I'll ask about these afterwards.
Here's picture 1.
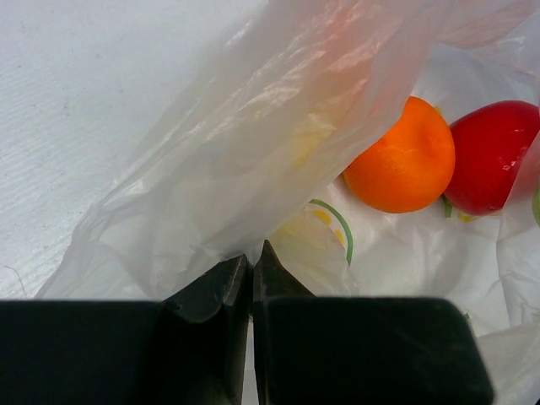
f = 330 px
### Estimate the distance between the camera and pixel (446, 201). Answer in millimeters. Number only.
261

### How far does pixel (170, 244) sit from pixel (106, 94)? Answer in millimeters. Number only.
101

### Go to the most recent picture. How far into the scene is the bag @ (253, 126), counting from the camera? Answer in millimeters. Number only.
225

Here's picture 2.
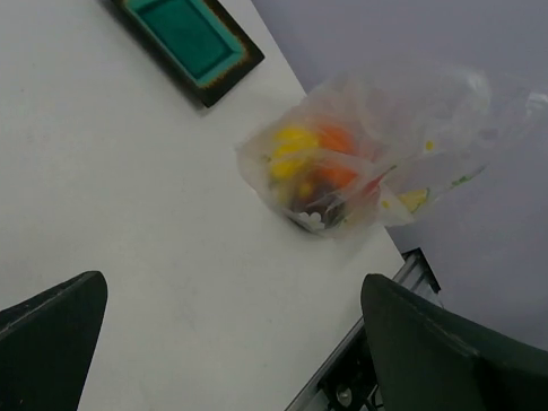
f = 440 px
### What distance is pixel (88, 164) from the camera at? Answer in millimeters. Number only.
471

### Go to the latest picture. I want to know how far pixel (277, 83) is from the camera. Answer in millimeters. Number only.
798

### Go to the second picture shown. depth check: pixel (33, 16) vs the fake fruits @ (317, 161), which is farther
fake fruits @ (317, 161)

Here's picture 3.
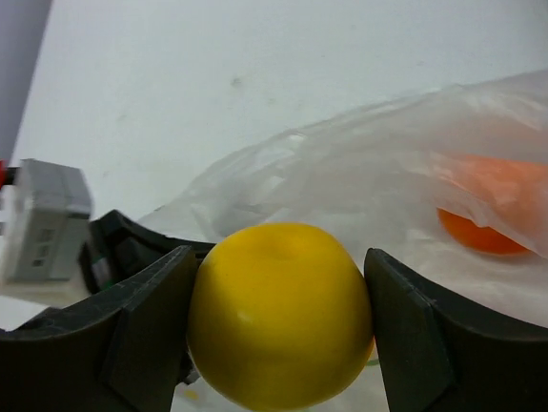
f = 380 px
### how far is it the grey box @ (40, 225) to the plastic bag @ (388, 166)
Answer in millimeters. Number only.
252

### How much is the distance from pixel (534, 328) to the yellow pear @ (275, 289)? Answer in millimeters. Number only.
66

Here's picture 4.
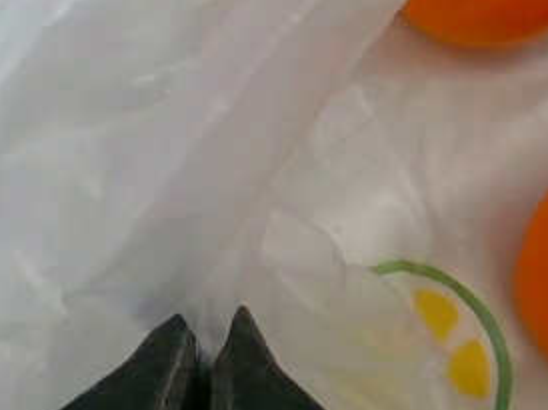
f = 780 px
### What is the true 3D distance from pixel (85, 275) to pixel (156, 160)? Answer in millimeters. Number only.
38

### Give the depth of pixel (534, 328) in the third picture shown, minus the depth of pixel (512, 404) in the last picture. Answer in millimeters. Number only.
-162

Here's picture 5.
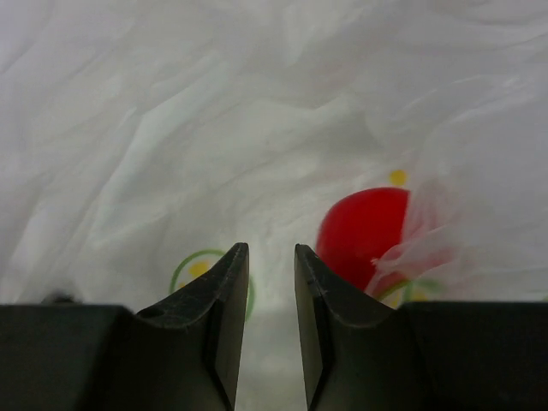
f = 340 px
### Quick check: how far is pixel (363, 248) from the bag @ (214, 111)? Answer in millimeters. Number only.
144

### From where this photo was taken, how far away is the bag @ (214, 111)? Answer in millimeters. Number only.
246

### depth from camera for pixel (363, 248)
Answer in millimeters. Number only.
181

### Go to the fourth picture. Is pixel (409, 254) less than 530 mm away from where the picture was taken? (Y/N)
Y

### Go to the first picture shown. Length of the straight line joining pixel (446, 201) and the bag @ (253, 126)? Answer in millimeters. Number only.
164

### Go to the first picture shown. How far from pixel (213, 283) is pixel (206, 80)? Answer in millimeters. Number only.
172

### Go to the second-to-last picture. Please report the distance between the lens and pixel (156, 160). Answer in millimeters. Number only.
221

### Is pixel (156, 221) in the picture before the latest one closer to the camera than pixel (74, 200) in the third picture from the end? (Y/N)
N

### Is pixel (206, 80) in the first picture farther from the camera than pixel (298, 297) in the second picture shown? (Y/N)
N

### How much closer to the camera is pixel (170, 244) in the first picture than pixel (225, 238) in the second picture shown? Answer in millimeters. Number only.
366

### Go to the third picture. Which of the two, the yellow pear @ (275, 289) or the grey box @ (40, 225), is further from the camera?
grey box

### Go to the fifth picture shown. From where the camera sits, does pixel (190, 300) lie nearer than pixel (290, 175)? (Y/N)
Y

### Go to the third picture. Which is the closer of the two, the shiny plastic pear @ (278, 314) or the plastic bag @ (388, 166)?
shiny plastic pear

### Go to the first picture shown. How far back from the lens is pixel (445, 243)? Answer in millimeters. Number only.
261

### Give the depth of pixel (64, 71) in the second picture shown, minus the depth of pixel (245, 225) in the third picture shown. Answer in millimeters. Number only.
135

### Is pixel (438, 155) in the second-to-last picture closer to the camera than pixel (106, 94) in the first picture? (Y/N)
N

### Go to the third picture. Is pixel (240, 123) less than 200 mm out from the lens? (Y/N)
N

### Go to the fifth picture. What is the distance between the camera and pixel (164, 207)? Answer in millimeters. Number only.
250

